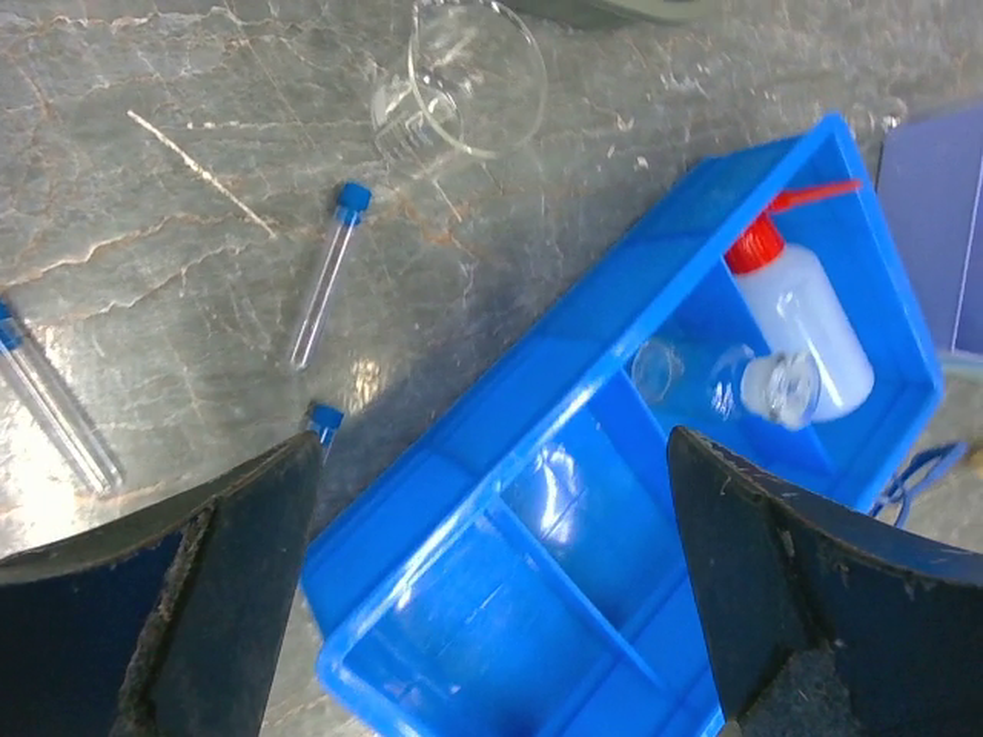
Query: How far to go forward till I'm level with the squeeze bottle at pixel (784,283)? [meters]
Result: approximately 0.171 m
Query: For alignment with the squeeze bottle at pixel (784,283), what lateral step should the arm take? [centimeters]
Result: right: 16.1 cm
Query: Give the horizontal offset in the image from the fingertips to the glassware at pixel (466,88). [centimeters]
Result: left: 1.5 cm
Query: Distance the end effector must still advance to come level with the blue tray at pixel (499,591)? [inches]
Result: approximately 1.3 in
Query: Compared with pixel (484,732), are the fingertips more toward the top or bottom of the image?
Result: top
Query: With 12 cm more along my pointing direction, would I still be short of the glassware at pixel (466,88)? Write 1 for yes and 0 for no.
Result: 1
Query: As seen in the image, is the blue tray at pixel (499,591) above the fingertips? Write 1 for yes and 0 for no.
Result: 0
